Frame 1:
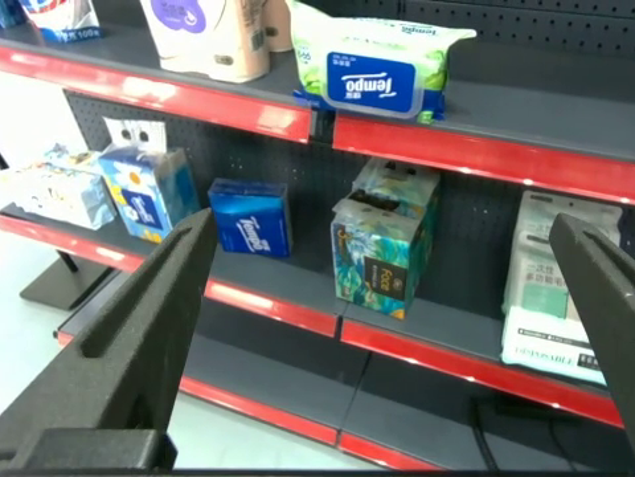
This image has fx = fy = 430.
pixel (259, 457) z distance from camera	1044 millimetres
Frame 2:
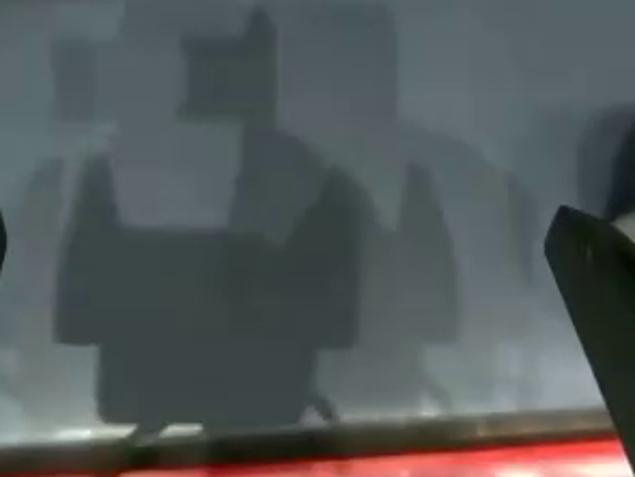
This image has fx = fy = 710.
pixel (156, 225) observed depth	195 millimetres
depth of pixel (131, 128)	199 millimetres
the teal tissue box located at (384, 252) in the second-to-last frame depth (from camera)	650 millimetres
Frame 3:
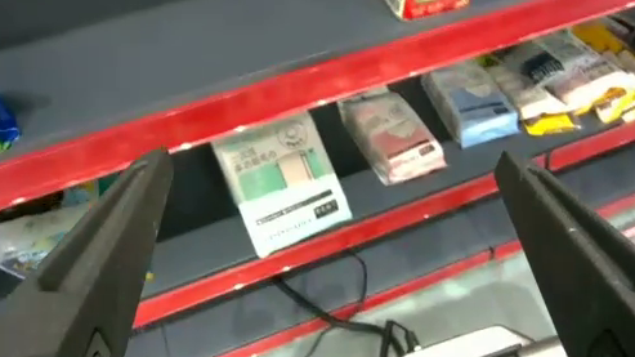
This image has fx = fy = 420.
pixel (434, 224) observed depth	1121 millimetres
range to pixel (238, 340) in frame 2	192 millimetres
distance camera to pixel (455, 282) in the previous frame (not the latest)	207 millimetres
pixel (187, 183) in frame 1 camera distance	883 millimetres
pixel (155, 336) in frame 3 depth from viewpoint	938 millimetres
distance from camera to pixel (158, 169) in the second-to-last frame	198 millimetres
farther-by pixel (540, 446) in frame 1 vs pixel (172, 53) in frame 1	330 millimetres
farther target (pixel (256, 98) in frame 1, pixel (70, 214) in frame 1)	pixel (70, 214) in frame 1
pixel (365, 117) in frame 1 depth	482 millimetres
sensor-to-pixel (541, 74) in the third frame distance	797 millimetres
